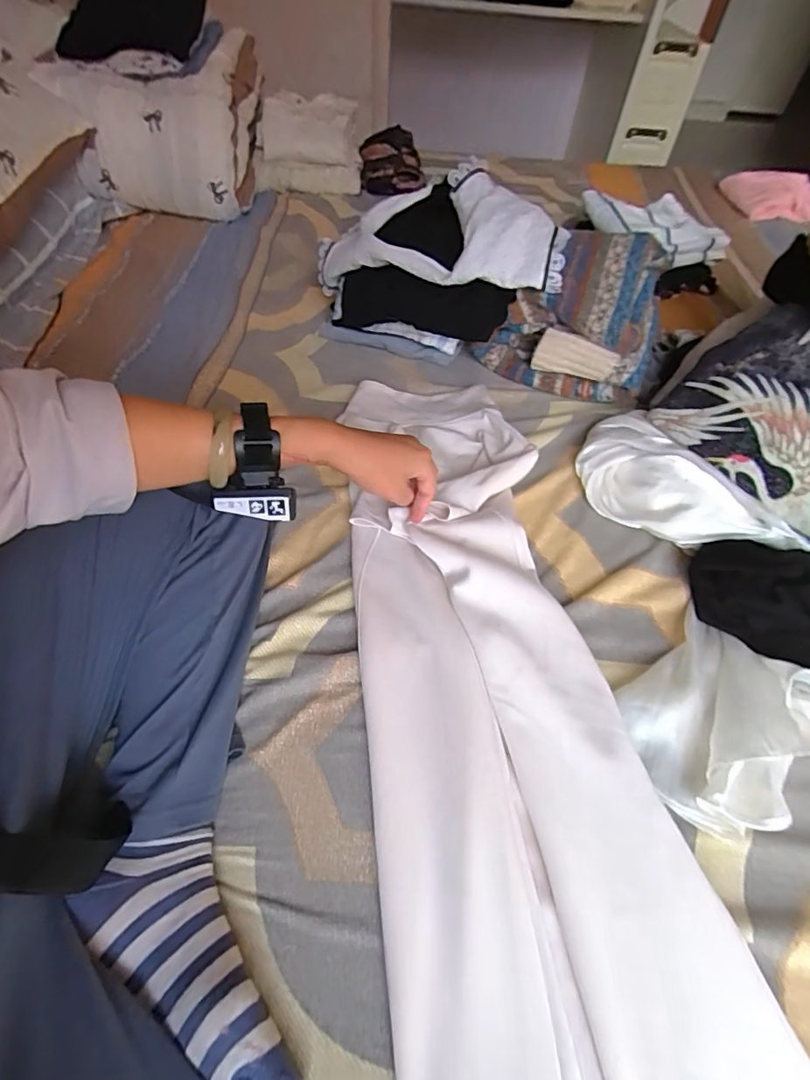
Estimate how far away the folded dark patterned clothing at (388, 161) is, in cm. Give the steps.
Edges: (391, 126), (391, 196)
Actual size ~ 17.1 cm
Size in the image = 196 - 126 = 70 px
Focal length ~ 500 px
Distance from the camera = focal length * actual size / size in the image = 500 * 17.1 / 70 = 122.1 cm
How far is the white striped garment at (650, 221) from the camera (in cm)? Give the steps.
Edges: (589, 189), (723, 259)
Actual size ~ 29.7 cm
Size in the image = sqrt((723 - 589)**2 + (259 - 189)**2) = 151 px
Distance from the camera = focal length * actual size / size in the image = 500 * 29.7 / 151 = 98.3 cm
